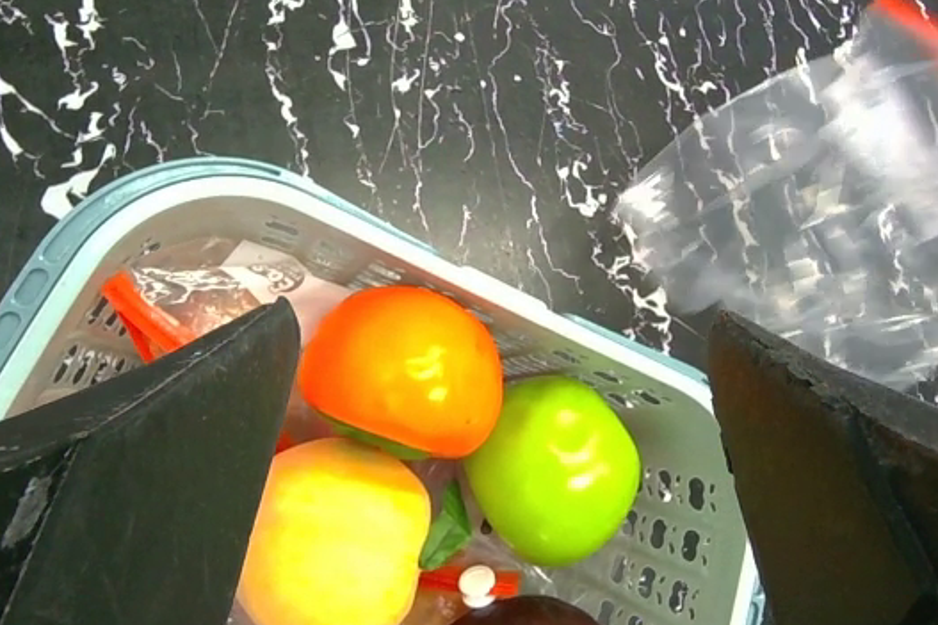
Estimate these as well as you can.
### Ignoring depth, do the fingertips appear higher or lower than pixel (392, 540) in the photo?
higher

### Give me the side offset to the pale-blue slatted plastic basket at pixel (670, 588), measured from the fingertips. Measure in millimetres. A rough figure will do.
76 mm to the right

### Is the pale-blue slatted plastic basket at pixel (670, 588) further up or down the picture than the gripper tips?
down

